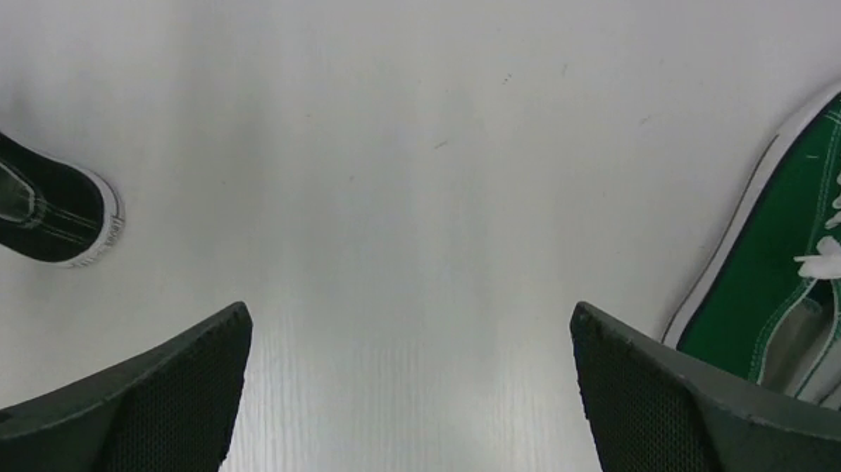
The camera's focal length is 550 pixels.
[request] Swiping the black canvas sneaker @ 48,209 toward the gripper: left or right, from the camera's view? Format: JSON
[reply] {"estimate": "right"}
[request] Should the operator aim the camera further right or left to frame the outer green sneaker @ 775,310 in the middle? Format: JSON
[reply] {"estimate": "right"}
[request] If the image centre were the origin and the x-axis pointed left, would the outer green sneaker @ 775,310's x value be negative or positive? Format: JSON
[reply] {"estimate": "negative"}
